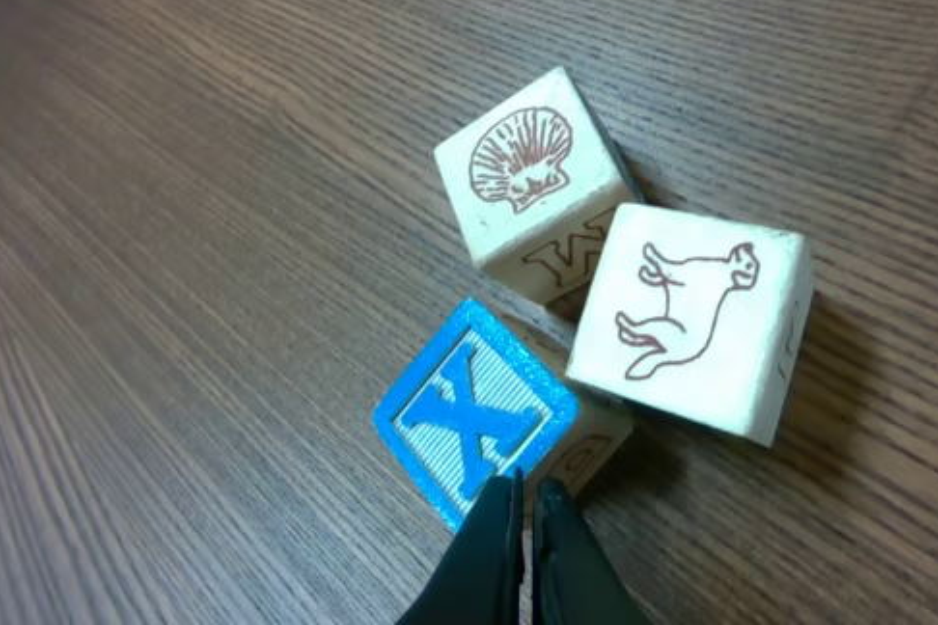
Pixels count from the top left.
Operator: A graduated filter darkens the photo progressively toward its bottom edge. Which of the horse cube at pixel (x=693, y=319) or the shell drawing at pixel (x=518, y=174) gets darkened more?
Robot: the horse cube
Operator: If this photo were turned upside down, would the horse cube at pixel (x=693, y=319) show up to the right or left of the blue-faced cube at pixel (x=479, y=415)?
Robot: left
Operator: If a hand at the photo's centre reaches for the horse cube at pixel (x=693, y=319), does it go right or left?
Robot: right
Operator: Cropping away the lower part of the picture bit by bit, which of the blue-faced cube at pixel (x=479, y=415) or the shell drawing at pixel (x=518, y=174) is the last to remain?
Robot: the shell drawing
